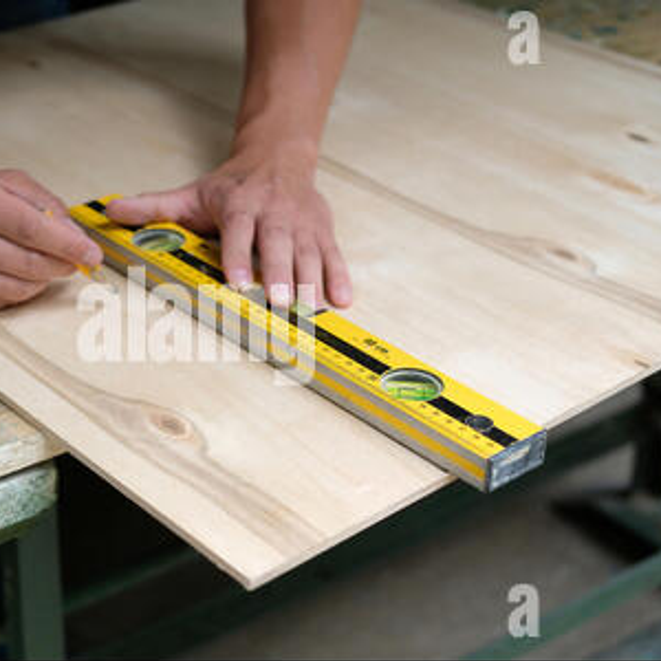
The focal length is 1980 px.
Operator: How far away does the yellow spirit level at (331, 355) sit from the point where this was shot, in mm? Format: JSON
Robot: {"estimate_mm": 1327}
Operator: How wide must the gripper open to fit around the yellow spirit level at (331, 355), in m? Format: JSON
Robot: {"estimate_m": 0.050}
